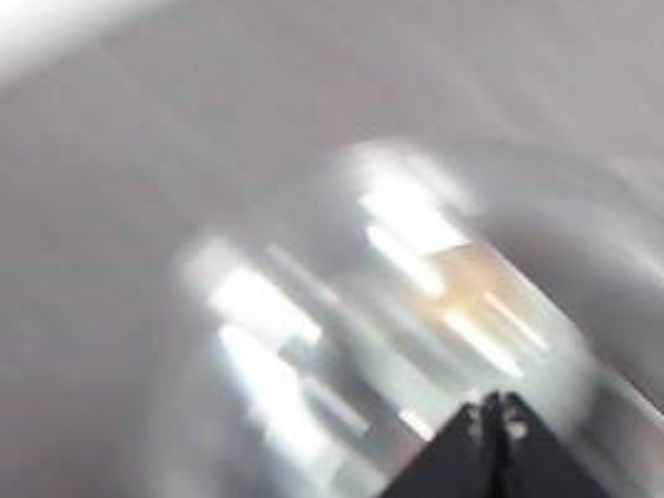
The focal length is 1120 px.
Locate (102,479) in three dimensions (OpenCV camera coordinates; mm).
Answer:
(-106, 109, 560)

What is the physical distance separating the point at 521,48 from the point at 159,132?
0.230 m

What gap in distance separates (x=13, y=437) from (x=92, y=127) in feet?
0.642

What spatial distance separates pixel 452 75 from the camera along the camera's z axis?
0.695m

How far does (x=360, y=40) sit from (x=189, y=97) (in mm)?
113

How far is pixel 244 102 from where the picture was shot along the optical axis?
69.4cm

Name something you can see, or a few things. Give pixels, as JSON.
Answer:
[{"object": "blurred lid", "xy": [427, 325]}]

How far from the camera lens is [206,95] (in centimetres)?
69.9

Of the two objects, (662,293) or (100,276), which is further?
(100,276)

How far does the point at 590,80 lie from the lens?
2.253ft

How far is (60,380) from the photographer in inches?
23.77

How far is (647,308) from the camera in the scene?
46.4 cm

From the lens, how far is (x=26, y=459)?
574 mm

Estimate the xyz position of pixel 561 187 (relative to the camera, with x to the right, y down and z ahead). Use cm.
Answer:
(9.7, -2.6, 47.2)

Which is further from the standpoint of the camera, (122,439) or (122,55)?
(122,55)

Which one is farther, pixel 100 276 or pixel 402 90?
pixel 402 90

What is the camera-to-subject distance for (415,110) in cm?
67.8

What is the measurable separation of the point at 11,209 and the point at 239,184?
0.450 ft
